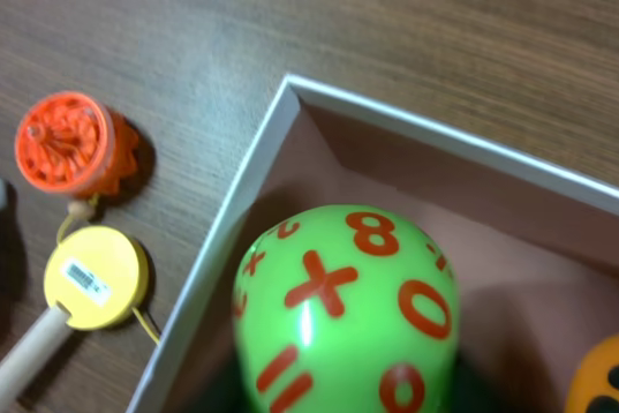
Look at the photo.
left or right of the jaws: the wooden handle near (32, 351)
left
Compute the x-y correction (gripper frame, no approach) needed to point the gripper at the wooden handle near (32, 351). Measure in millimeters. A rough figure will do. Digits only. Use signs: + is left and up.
[155, -65]
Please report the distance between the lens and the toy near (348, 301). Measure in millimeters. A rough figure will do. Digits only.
65
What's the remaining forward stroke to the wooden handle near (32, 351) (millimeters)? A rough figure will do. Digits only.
59
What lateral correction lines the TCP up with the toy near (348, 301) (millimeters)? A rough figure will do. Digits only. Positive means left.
1
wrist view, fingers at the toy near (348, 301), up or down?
up
